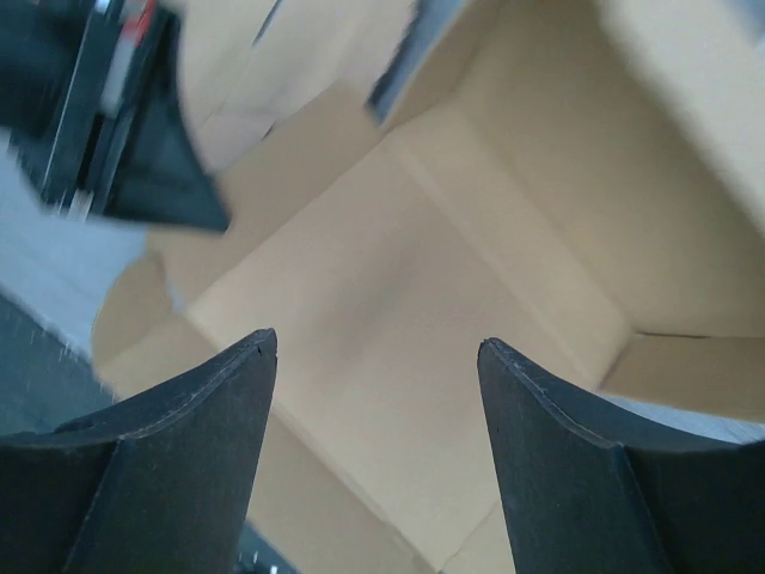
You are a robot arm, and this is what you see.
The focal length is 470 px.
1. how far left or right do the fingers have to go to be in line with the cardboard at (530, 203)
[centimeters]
right: 11.8 centimetres
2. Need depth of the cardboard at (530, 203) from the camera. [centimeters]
roughly 37.1 centimetres
